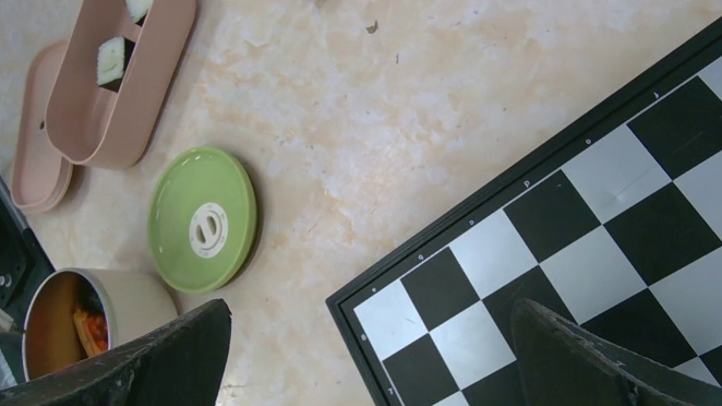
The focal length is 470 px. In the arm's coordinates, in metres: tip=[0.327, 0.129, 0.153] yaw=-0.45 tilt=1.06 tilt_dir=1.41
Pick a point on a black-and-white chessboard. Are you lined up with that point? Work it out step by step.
Black-and-white chessboard: at (660, 225)
Spot straight below the gripper: (473, 309)
Offset right in the picture: about 0.090 m
Offset up in the picture: about 0.038 m
Picture right, in the arm's axes = (cos(yaw), sin(yaw)) = (cos(-0.45), sin(-0.45)) = (0.900, -0.435)
Picture up, in the arm's axes = (-sin(yaw), cos(yaw)) = (0.435, 0.900)
Move = offset right * picture right + offset up * picture up = 0.090 * (0.900, -0.435) + 0.038 * (0.435, 0.900) = (0.098, -0.005) m
New position = tip + move = (0.327, 0.129) + (0.098, -0.005) = (0.425, 0.124) m
Length of the move = sqrt(0.098^2 + (-0.005)^2) = 0.098 m
Lined up (within 0.02 m)? 0.098 >= 0.02, so no
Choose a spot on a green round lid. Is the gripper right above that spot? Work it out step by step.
Green round lid: at (204, 210)
Spot straight below the gripper: (473, 309)
Offset right in the picture: about -0.218 m
Offset up in the picture: about 0.075 m
Picture right, in the arm's axes = (cos(yaw), sin(yaw)) = (cos(-0.45), sin(-0.45)) = (0.900, -0.435)
Picture up, in the arm's axes = (-sin(yaw), cos(yaw)) = (0.435, 0.900)
Move = offset right * picture right + offset up * picture up = -0.218 * (0.900, -0.435) + 0.075 * (0.435, 0.900) = (-0.164, 0.162) m
New position = tip + move = (0.327, 0.129) + (-0.164, 0.162) = (0.163, 0.291) m
Length of the move = sqrt((-0.164)^2 + 0.162^2) = 0.231 m
Lined up (within 0.02 m)? 0.231 >= 0.02, so no
